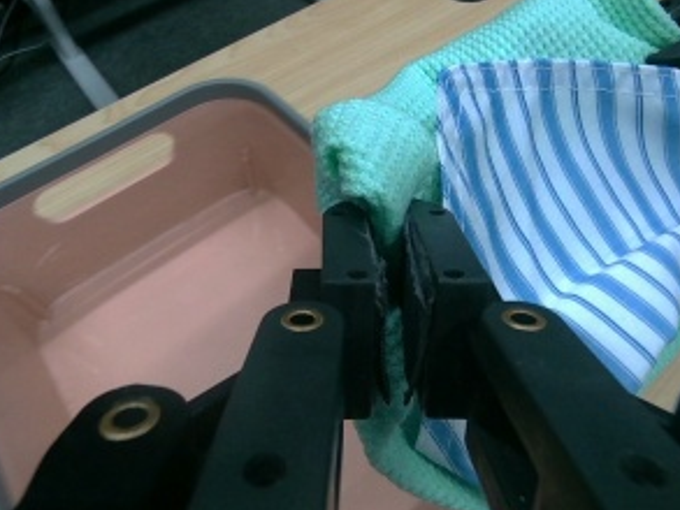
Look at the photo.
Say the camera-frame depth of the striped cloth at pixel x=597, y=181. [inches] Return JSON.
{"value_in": 4.9}
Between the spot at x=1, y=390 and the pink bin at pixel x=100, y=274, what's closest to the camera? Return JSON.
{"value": "spot at x=1, y=390"}
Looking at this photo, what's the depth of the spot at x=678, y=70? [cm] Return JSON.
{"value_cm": 12.3}
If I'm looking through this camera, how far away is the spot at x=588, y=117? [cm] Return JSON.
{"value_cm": 12.8}
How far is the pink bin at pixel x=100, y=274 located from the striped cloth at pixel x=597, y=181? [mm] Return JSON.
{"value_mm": 294}
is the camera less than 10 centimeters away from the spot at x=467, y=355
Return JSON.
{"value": true}
